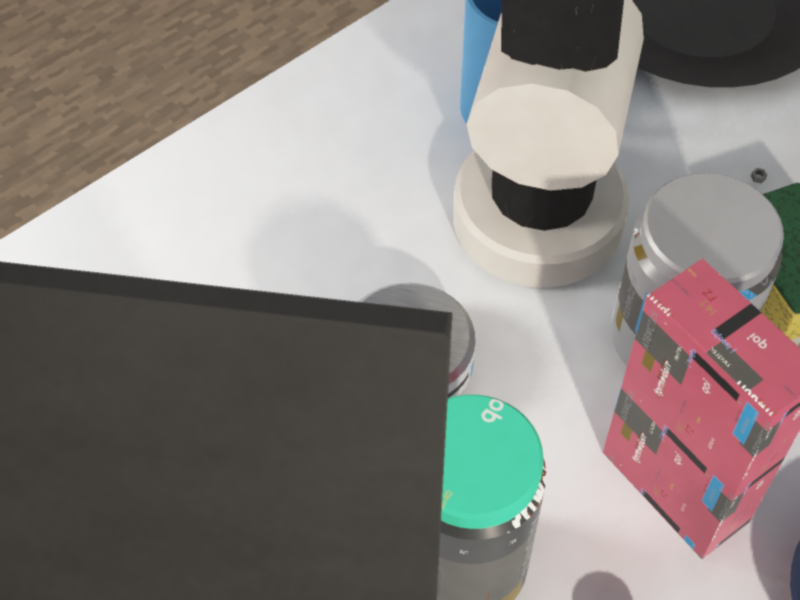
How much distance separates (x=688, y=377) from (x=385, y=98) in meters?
0.395

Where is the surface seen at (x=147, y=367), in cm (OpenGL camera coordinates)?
(-6.8, -1.8, -33.6)

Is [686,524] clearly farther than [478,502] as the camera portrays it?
Yes

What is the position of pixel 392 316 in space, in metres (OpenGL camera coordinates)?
(-0.002, -0.004, -0.307)

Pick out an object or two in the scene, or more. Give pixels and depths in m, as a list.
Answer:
- box (705, 407): 0.648 m

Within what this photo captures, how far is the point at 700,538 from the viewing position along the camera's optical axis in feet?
2.399

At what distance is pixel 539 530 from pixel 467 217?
0.217m

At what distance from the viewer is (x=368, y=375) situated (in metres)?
0.324

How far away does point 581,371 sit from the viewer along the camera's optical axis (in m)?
0.817

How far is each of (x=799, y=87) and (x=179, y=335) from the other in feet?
2.462

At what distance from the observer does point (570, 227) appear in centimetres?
83.9

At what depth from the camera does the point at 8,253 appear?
2.863 feet

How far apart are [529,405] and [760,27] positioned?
0.391 meters

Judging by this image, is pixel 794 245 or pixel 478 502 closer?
pixel 478 502

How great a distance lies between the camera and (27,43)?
201.5 cm

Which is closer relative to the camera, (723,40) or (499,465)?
(499,465)

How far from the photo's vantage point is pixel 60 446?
1.265ft

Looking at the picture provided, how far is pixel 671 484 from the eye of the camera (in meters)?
0.726
